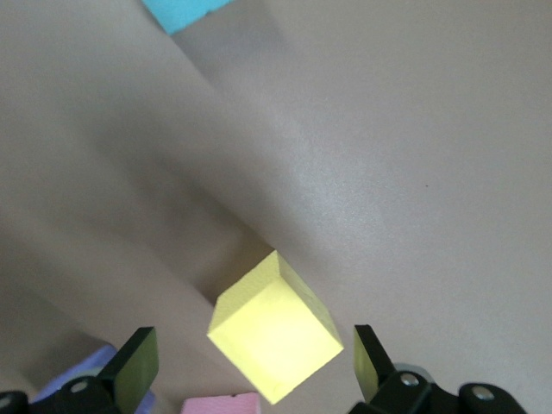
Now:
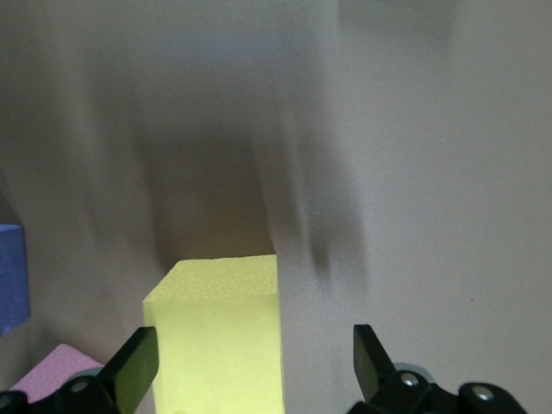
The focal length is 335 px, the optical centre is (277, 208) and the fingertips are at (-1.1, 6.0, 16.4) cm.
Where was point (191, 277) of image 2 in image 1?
[228, 301]
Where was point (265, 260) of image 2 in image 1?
[269, 259]
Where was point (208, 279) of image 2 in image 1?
[238, 295]
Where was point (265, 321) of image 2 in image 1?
[285, 296]
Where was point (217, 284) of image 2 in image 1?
[245, 294]
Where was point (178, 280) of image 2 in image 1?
[222, 309]
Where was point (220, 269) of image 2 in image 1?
[244, 284]
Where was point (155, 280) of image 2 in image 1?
[209, 315]
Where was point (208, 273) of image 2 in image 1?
[237, 292]
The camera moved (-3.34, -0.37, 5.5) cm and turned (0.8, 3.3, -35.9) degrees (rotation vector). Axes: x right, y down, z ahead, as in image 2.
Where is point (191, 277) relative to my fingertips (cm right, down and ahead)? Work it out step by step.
In image 1: (228, 301)
Lens distortion: small
With the camera's turn undone = (228, 301) rotated by (-0.8, -3.3, 35.9) degrees = (161, 254)
Disparity in x = 161 - 191 = -30 px
Pixels from centre = 161 - 277 = -116 px
Depth = (focal length · move right - pixels from centre · move ahead) / disparity = (335 · (-3.34) - (-116) · 5.5) / (-30) = (-1118.9 - (-638)) / (-30) = -480.9 / (-30) = 16.0 cm
Right of the camera = (x - centre x) · depth / focal length = (191 - 277) · 16.0 / 335 = -4.1 cm
Down from the camera = (y - centre y) · depth / focal length = (277 - 208) · 16.0 / 335 = 3.3 cm
Offset = (right, down, depth) - fingertips = (-4.1, 3.3, 16.0) - (-1.1, 6.0, 16.4) = (-3.0, -2.7, -0.4) cm
Between the fingers? no
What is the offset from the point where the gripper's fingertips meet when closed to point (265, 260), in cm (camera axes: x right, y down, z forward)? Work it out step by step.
In image 1: (269, 259)
Lens distortion: small
With the camera's turn undone = (269, 259) rotated by (-0.8, -3.3, 35.9) degrees = (221, 243)
Disparity in x = 221 - 265 = -44 px
Pixels from centre = 221 - 277 = -56 px
Depth = (focal length · move right - pixels from centre · move ahead) / disparity = (335 · (-3.34) - (-56) · 5.5) / (-44) = (-1118.9 - (-308)) / (-44) = -810.9 / (-44) = 18.4 cm
Right of the camera = (x - centre x) · depth / focal length = (265 - 277) · 18.4 / 335 = -0.7 cm
Down from the camera = (y - centre y) · depth / focal length = (260 - 208) · 18.4 / 335 = 2.9 cm
Offset = (right, down, depth) - fingertips = (-0.7, 2.9, 18.4) - (-1.1, 6.0, 16.4) = (0.4, -3.1, 2.0) cm
Between the fingers? no
